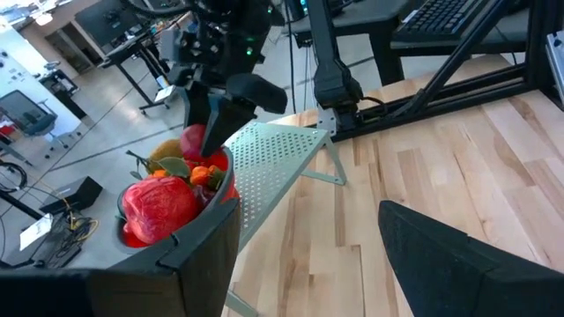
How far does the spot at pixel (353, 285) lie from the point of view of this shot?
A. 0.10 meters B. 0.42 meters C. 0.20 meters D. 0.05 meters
B
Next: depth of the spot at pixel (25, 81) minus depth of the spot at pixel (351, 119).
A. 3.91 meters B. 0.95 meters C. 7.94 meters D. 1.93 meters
A
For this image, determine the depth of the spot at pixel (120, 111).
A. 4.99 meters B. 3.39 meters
A
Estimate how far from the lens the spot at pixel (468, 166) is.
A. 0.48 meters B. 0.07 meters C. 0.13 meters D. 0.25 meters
A
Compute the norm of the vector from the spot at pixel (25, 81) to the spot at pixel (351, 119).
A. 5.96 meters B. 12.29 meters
A
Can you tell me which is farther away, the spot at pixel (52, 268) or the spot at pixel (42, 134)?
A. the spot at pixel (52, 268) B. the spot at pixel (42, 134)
B
